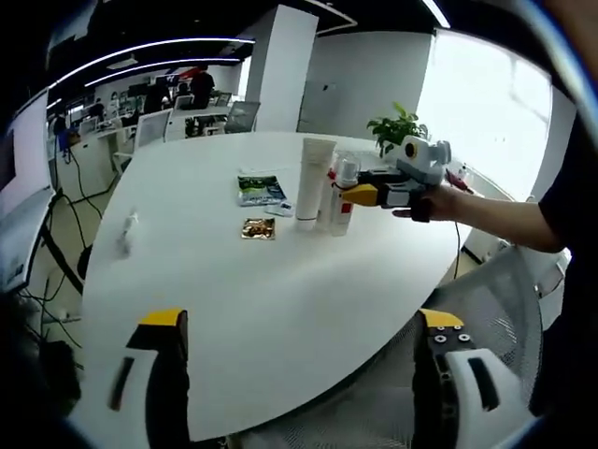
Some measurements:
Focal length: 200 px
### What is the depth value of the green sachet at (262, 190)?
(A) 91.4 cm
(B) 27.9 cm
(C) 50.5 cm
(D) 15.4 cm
(C)

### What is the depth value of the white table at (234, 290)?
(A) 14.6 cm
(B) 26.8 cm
(B)

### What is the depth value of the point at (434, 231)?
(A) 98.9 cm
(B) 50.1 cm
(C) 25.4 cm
(B)

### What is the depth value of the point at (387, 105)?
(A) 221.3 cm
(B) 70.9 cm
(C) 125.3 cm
(A)

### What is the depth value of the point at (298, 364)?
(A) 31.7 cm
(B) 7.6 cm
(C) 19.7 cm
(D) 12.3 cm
(C)

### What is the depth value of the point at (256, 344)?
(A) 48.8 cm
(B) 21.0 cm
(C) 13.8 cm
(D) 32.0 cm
(B)

